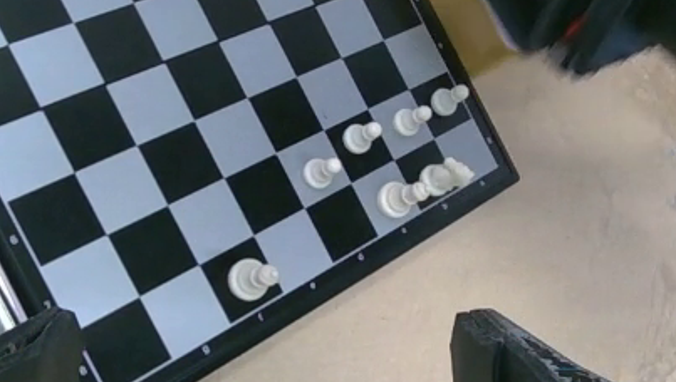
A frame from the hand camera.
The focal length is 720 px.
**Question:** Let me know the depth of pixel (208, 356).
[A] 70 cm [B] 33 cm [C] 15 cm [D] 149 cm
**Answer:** [B] 33 cm

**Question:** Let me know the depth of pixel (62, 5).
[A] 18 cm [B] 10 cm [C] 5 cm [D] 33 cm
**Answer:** [D] 33 cm

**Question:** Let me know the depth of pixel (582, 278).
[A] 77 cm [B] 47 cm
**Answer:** [B] 47 cm

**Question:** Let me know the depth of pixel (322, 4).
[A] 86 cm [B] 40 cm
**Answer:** [B] 40 cm

